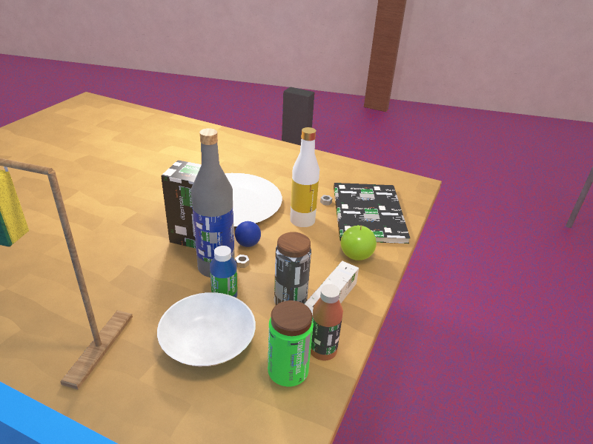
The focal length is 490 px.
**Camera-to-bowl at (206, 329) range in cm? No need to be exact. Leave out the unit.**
86

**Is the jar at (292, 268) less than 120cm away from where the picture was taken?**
yes

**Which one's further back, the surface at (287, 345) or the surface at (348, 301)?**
surface at (348, 301)

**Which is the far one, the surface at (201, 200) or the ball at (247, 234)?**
ball at (247, 234)

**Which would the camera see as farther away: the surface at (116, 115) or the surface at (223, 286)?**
surface at (116, 115)

